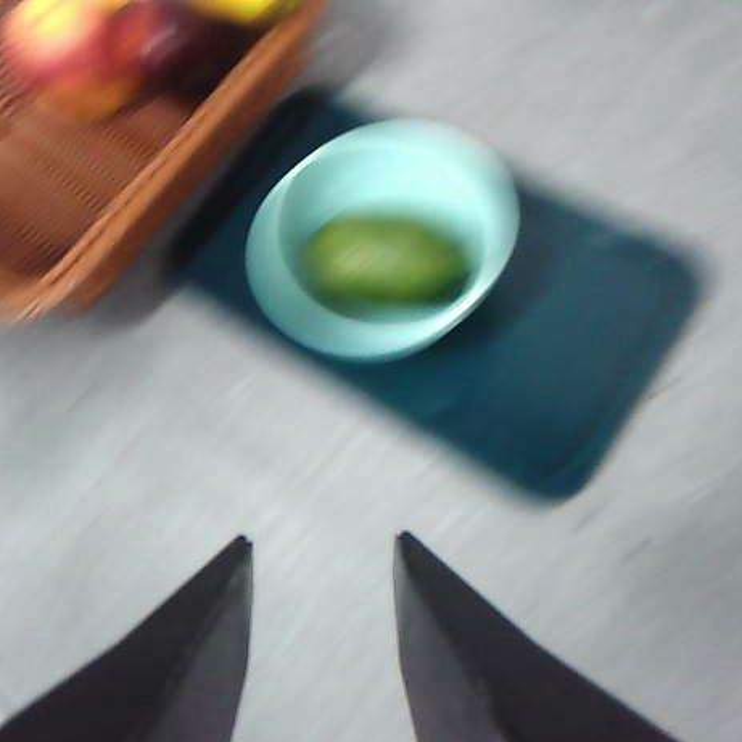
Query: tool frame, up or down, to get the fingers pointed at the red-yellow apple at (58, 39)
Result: Move up.
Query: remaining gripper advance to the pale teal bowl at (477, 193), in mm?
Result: 260 millimetres ahead.
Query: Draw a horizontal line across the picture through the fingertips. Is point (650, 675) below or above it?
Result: Point (650, 675) appears below the fingertips in the picture.
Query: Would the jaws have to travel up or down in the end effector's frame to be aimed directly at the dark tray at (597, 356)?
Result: Move down.
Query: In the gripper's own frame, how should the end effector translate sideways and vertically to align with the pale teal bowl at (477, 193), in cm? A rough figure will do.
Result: It's 8 centimetres right and 3 centimetres up.
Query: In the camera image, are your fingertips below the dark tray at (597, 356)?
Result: Yes.
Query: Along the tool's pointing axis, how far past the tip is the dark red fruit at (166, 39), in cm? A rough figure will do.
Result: Roughly 37 centimetres ahead of the tips.
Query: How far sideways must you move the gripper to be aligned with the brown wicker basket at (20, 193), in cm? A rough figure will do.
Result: 19 centimetres left, approximately.
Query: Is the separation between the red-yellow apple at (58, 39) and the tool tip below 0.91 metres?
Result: Yes.
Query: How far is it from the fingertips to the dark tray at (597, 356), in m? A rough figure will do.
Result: 0.29 metres.
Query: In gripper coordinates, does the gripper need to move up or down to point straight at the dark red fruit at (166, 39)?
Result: Shift up.
